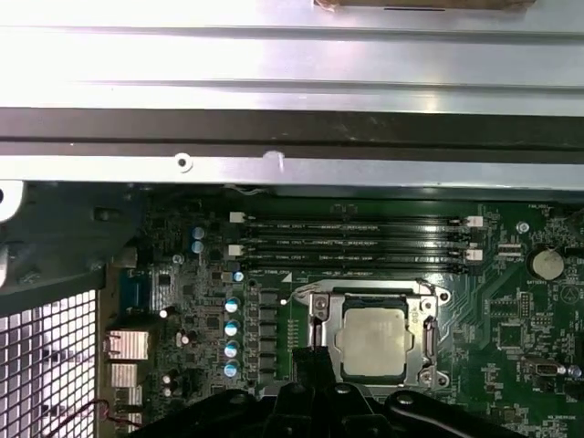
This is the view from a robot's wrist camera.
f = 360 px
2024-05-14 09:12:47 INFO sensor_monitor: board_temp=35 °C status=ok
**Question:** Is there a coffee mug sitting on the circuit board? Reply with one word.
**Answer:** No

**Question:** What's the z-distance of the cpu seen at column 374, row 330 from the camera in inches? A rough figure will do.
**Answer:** 9

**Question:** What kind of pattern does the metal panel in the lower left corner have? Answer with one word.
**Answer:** Grid

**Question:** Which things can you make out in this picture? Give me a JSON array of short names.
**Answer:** ["green circuit board", "processor", "processor socket frame", "memory slots", "coin battery", "capacitors", "metal mesh", "metal case panel", "black gripper"]

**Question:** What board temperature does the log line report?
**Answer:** The log line reports a board temperature of 35 °C.

